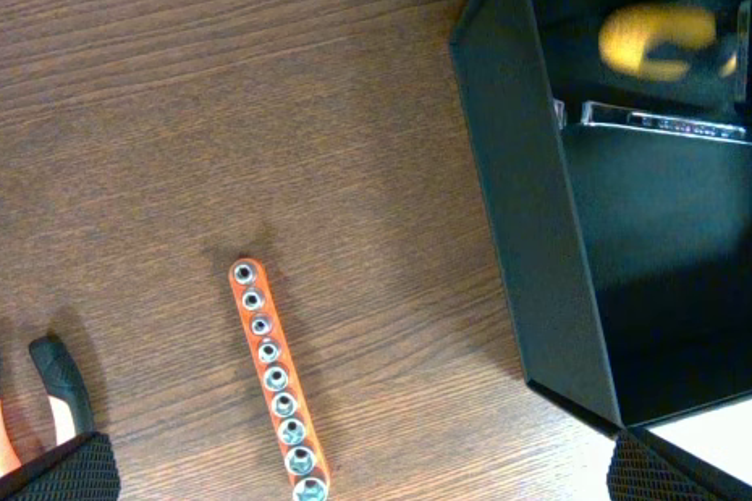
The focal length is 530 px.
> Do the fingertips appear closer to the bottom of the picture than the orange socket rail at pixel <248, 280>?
Yes
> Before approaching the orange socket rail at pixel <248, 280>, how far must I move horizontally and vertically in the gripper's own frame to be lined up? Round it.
Left by 5 centimetres; down by 4 centimetres
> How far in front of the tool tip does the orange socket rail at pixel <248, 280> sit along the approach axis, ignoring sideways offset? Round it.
~14 centimetres
